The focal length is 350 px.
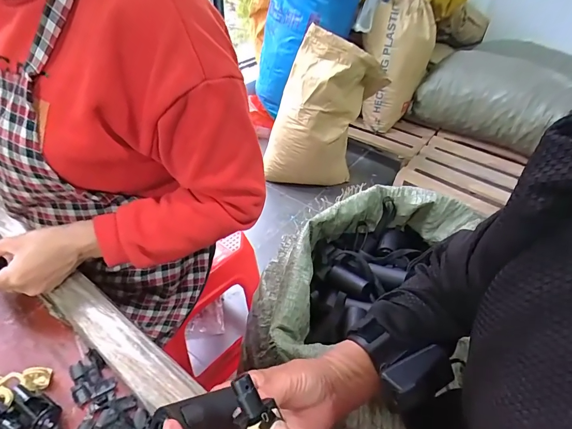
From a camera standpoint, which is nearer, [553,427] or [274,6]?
[553,427]

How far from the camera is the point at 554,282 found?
0.181m

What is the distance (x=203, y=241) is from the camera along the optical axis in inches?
17.09

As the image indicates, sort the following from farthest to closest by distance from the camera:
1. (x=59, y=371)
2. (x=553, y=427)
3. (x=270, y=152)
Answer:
1. (x=270, y=152)
2. (x=59, y=371)
3. (x=553, y=427)

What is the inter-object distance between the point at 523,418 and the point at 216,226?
332mm

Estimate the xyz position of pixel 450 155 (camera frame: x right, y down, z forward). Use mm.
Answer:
(811, -290, 1716)

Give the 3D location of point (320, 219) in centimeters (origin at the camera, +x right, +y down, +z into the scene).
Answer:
(5.5, 0.8, 54.8)

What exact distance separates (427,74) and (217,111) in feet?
5.852

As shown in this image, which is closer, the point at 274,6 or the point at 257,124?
the point at 274,6

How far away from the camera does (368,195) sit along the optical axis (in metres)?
0.592

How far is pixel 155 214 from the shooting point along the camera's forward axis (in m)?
0.414

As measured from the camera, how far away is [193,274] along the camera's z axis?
55.0 centimetres

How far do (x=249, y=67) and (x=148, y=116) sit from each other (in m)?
2.024

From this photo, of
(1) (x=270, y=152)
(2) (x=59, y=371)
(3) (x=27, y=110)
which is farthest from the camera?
(1) (x=270, y=152)

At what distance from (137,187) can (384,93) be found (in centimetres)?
153.2

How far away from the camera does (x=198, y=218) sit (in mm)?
416

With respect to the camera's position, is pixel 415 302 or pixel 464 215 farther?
pixel 464 215

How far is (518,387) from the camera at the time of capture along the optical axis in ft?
0.632

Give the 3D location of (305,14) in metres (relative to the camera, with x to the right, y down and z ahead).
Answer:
(0.087, -0.876, 1.523)

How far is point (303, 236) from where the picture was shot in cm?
50.7

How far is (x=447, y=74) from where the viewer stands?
5.104ft

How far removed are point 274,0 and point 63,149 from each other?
158.1 centimetres

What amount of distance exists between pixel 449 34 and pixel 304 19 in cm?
88.2
